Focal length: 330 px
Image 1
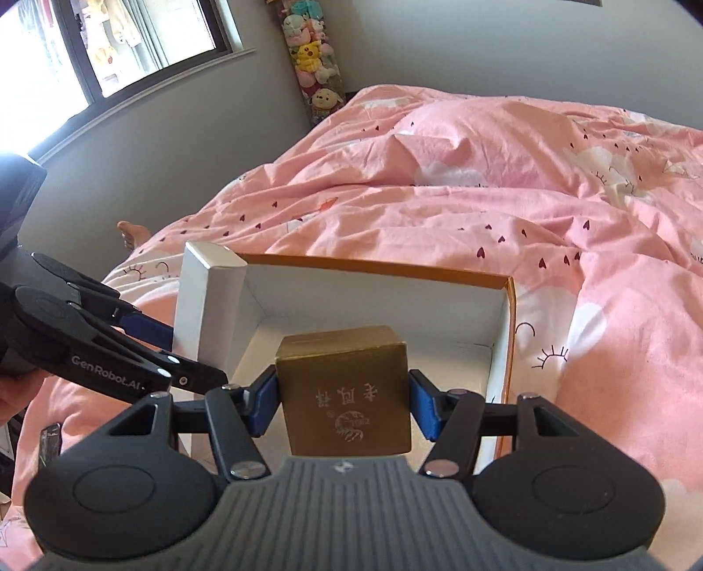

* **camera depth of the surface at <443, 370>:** 333 millimetres
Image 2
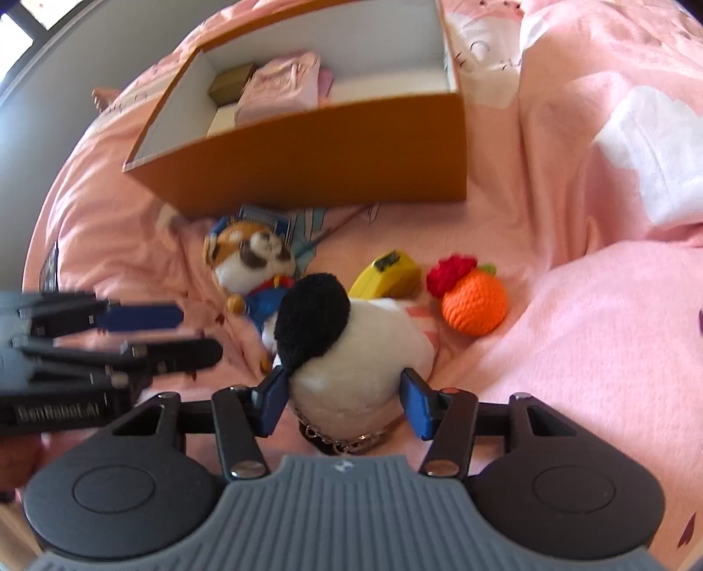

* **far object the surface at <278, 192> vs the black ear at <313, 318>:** The surface at <278, 192>
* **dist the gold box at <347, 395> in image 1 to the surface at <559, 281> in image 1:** 319 millimetres
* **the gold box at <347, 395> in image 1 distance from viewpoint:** 126 millimetres
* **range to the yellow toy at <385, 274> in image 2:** 203 millimetres
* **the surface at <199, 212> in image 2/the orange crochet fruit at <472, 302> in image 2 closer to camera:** The orange crochet fruit at <472, 302> in image 2
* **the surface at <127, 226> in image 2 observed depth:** 291 millimetres
